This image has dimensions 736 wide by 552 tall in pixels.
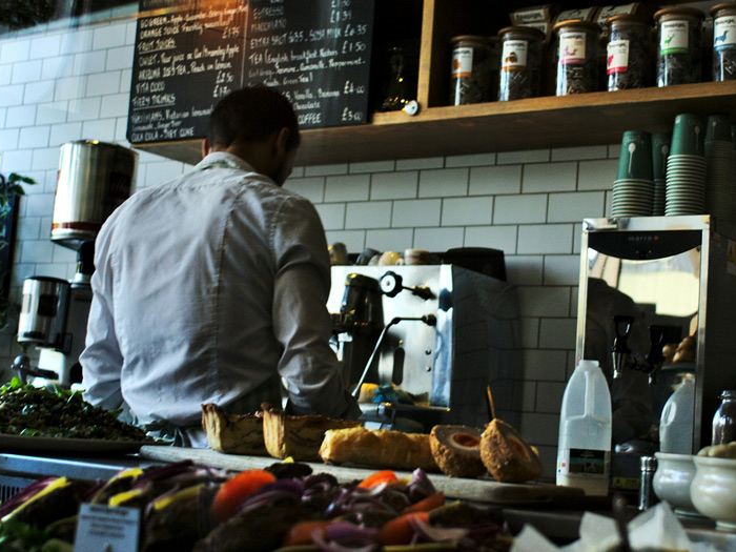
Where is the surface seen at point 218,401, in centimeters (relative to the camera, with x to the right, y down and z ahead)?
(-30, 25, 208)

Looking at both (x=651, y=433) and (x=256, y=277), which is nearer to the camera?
(x=256, y=277)

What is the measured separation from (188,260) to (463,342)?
1.37 metres

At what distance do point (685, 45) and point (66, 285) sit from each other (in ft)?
8.60

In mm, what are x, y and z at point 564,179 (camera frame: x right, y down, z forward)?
(704, -347, 3692)

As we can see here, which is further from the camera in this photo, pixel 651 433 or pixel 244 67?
pixel 244 67

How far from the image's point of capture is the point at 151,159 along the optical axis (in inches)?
190

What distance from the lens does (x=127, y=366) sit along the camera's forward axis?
2.22 meters

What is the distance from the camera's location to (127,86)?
493cm

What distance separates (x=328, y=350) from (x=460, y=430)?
655mm

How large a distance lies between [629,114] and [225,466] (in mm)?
2185

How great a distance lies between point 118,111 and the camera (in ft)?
16.3

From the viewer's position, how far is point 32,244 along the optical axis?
17.0ft

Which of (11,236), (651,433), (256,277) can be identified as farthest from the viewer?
(11,236)

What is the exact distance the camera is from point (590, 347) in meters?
3.04

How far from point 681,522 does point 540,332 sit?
2.61 m

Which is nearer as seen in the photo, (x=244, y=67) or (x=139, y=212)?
(x=139, y=212)

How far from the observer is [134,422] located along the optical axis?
2312 mm

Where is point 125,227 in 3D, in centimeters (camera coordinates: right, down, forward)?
(-52, -10, 228)

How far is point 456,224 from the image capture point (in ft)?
12.8

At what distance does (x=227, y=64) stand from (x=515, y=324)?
1.52 metres

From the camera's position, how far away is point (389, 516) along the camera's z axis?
2.74 ft

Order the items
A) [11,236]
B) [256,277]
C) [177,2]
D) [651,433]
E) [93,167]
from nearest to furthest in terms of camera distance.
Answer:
1. [177,2]
2. [256,277]
3. [651,433]
4. [93,167]
5. [11,236]
